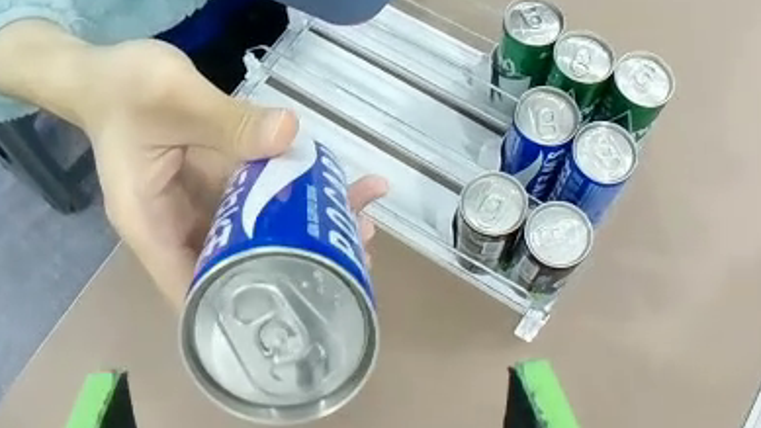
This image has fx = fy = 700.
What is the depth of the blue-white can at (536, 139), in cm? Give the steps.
Actual span: about 4.8 cm
Opposite edges: (511, 128), (567, 152)
Span in pixels = sqrt((567 - 511)^2 + (152 - 128)^2) = 61 px
Depth = focal length * actual span / span in pixels = 700 * 4.8 / 61 = 55.1 cm
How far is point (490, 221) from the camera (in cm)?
51.2
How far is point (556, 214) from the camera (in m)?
0.506
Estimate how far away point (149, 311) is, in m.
0.638
